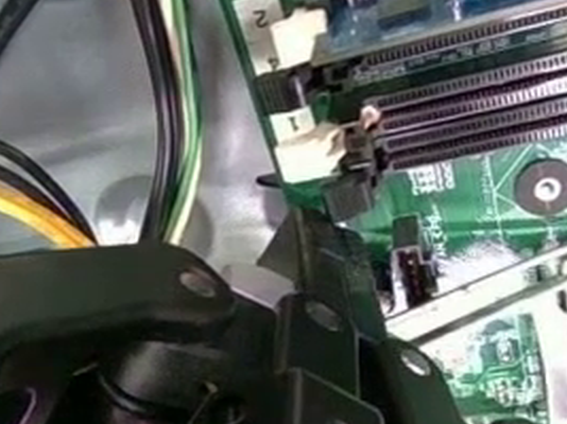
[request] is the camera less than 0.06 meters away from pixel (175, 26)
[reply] No.
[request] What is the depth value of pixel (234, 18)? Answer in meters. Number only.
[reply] 0.152
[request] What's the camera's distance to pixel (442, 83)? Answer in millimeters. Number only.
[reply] 150
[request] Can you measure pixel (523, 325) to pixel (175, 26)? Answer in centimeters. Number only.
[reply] 9.4
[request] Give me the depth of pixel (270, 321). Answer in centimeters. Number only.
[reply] 11.8
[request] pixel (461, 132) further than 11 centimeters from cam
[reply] Yes.
